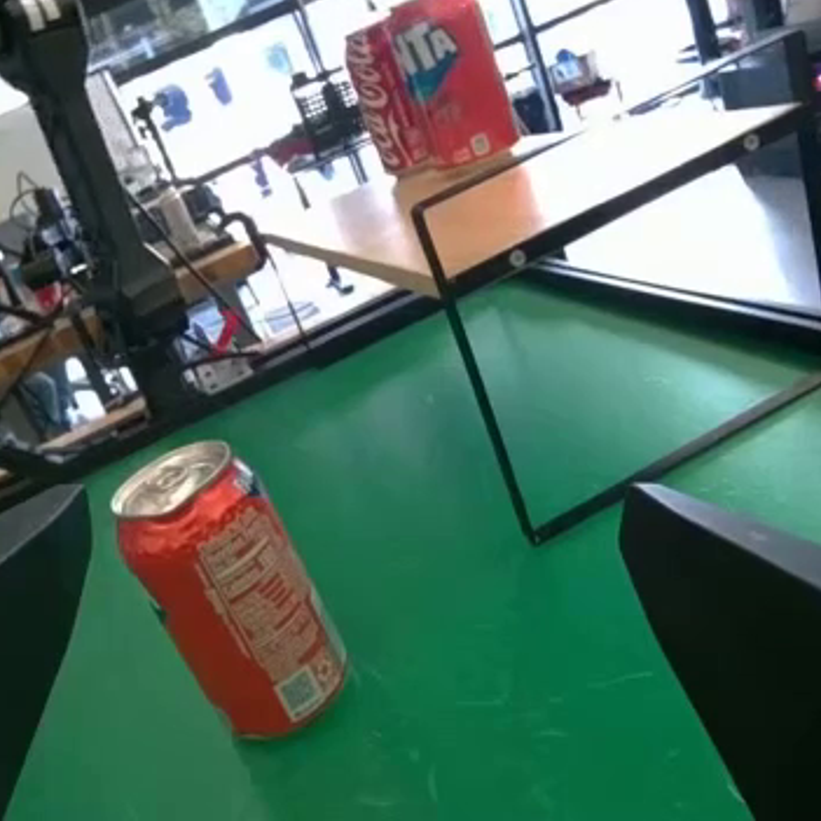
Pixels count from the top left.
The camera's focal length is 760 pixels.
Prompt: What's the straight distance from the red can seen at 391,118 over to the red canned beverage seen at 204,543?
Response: 42.4 centimetres

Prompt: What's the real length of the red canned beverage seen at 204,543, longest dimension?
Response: 13.3 centimetres

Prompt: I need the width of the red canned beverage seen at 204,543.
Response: 6.3 centimetres

